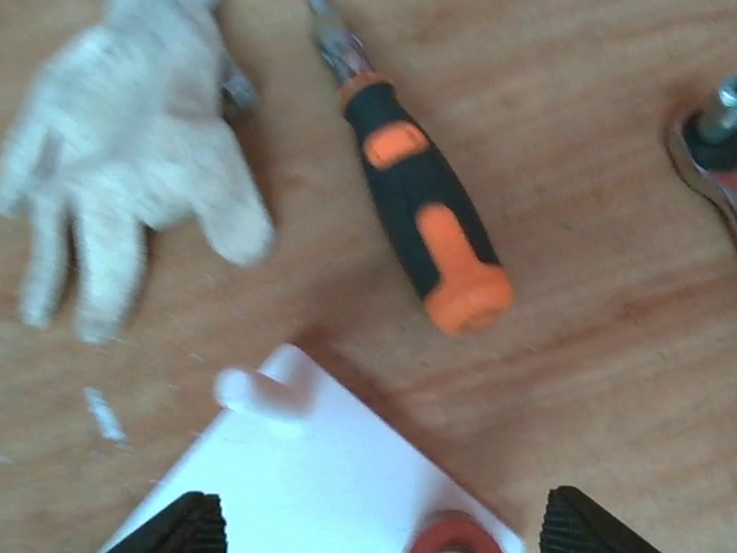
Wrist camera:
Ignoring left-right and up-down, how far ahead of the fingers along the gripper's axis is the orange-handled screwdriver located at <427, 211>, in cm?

It's 13.7 cm.

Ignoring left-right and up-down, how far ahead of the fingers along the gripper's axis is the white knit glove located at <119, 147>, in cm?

It's 18.2 cm.

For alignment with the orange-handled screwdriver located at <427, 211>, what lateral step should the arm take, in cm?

Just about 1.5 cm right.

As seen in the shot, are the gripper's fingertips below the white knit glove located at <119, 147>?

Yes.

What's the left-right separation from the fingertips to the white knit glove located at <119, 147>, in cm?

Should be 11.9 cm left.

